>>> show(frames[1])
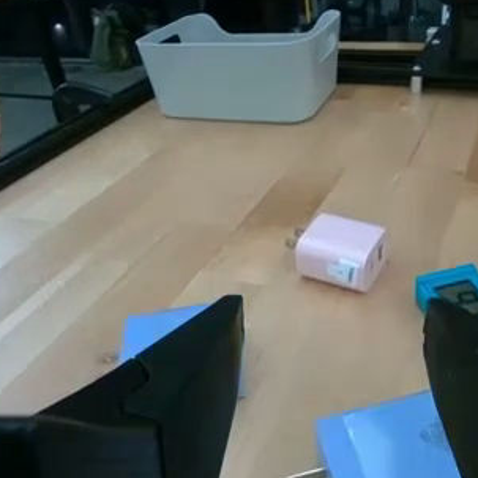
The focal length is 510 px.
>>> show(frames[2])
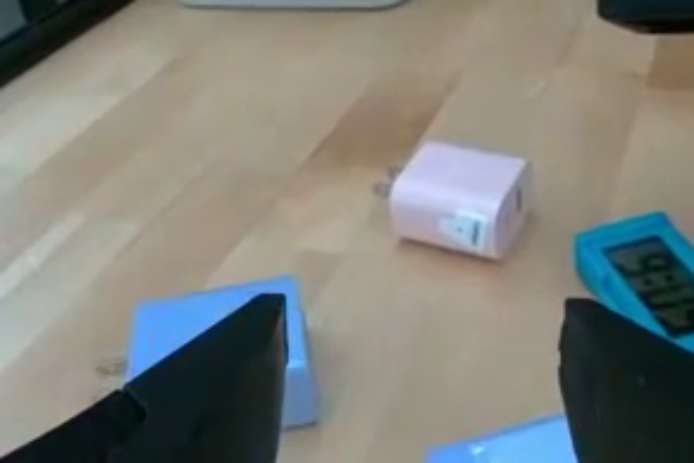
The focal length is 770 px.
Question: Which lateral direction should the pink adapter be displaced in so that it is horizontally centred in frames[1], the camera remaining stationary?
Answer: Left

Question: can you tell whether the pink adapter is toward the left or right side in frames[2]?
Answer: Right

